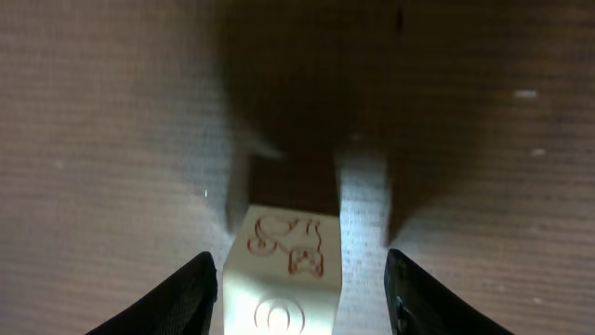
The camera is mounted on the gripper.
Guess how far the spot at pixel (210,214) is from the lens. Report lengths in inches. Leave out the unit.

4.1

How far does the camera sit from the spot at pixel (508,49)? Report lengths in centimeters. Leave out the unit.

7.4

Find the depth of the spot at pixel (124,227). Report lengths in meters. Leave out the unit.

0.113

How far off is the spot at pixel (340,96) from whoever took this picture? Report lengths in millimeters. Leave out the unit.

83

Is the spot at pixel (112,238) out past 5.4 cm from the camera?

yes

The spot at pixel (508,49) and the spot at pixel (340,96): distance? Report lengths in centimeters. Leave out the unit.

4.2

